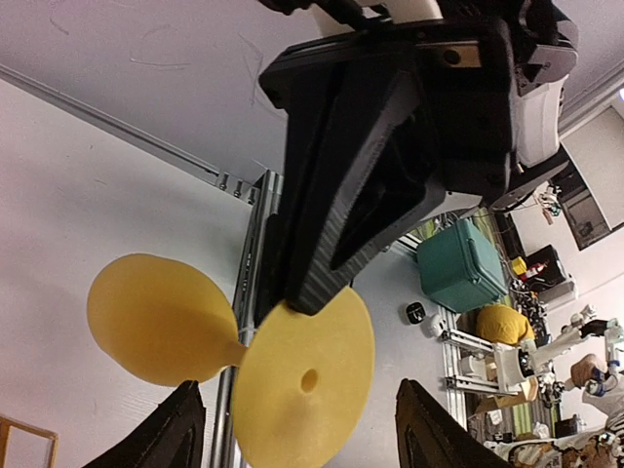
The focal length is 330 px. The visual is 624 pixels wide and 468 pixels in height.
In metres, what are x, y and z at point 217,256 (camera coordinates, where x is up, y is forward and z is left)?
(-0.043, 0.489, 0.128)

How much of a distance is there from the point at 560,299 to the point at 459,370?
14.019 feet

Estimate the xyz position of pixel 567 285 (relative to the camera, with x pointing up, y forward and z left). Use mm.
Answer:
(-772, 3471, -3600)

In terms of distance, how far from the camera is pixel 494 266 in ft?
2.393

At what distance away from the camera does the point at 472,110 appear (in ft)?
0.323

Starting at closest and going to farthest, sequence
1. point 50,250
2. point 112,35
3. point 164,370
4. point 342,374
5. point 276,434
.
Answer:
point 276,434 < point 342,374 < point 164,370 < point 50,250 < point 112,35

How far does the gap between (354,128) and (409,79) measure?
23 millimetres

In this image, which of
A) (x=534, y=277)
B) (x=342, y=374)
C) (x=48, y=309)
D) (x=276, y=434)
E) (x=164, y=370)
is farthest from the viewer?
(x=534, y=277)

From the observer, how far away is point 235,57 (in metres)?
0.421

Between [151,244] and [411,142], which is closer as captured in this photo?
[411,142]

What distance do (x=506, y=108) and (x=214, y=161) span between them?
54.4 centimetres

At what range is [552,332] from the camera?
351.7cm

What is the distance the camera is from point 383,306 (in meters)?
0.647

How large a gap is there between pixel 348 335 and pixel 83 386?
348 millimetres

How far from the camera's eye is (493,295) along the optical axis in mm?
720

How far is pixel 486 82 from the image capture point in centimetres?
9.0

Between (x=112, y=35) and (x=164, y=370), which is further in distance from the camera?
(x=112, y=35)

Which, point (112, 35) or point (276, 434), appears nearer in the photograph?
point (276, 434)

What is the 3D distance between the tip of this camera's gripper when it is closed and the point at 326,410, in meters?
0.015

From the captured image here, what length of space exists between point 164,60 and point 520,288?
4.653 metres

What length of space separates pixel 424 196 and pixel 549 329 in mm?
5007

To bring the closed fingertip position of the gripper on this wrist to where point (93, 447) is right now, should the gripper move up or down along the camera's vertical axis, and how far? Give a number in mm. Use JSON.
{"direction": "down", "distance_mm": 188}

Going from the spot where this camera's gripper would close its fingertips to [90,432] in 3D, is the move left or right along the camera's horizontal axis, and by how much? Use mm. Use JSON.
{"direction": "left", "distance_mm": 235}

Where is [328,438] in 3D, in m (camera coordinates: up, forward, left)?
(-0.074, 0.102, -0.009)

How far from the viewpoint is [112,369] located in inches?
12.61

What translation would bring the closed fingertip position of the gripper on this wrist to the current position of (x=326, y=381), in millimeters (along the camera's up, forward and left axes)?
(2, 9, -8)

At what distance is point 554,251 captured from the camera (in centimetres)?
366.7
